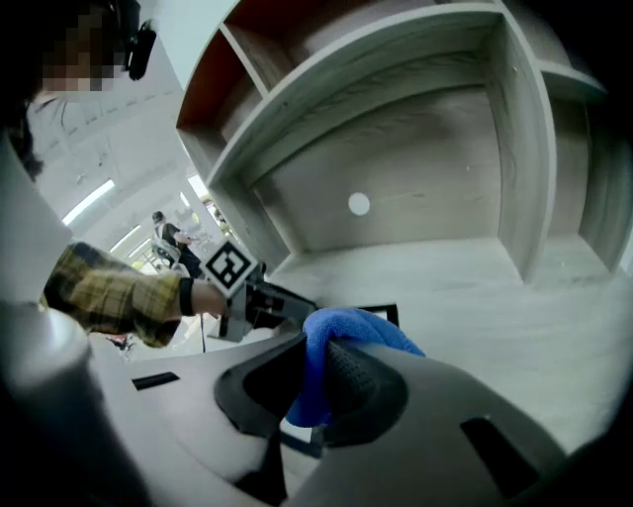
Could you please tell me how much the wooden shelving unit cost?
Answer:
Sorry, the photo can't show that.
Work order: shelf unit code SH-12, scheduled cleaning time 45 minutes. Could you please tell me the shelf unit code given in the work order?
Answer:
The shelf unit code in the work order is SH-12.
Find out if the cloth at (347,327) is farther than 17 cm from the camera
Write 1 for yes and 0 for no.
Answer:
0
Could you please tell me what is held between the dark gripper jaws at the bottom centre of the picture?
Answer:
It is a blue cloth.
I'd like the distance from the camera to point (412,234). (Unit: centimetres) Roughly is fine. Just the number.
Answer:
30
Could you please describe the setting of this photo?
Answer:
It is a bright indoor space with a wooden shelving unit and ceiling lights.
